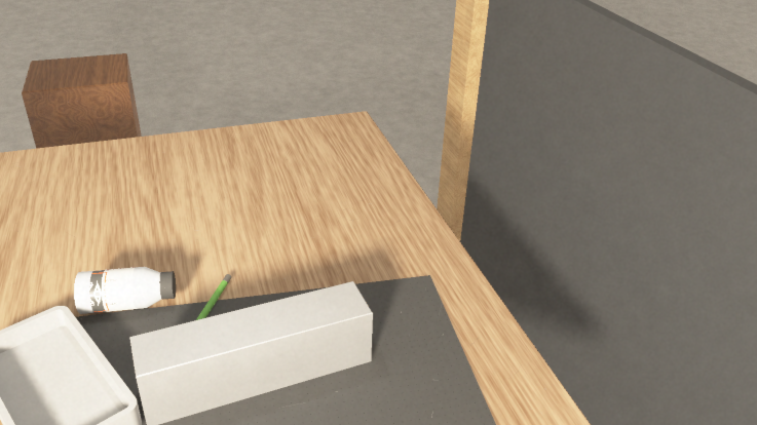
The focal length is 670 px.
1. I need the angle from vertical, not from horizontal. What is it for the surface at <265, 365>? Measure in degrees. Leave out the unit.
0
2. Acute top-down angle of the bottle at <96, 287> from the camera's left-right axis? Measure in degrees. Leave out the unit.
10
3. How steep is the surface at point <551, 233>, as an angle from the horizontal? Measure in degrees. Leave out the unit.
90
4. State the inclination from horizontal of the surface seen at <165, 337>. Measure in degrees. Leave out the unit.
0
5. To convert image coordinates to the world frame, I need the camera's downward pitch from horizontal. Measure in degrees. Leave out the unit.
34
